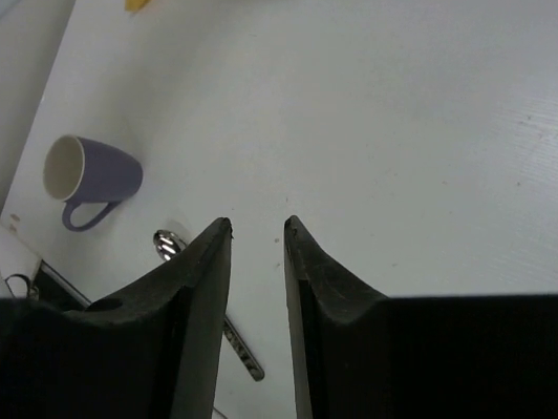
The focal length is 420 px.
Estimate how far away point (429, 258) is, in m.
0.382
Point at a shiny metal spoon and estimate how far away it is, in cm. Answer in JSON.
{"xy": [170, 245], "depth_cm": 50.6}
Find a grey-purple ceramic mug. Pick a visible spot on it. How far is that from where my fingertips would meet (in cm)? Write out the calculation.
Where the fingertips would meet: pixel (257, 223), depth ≈ 14.9 cm
Grey-purple ceramic mug: pixel (86, 171), depth ≈ 48.6 cm
Ahead = object depth − fingertip depth = 48.6 − 14.9 = 33.7 cm
Right of the fingertips ≈ -21.2 cm
Down from the fingertips ≈ -1.7 cm
Straight-line distance = √(ahead² + right² + down²) = √(33.7² + (-21.2)² + (-1.7)²) = 39.8 cm
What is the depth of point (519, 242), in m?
0.349
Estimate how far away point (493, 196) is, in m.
0.363
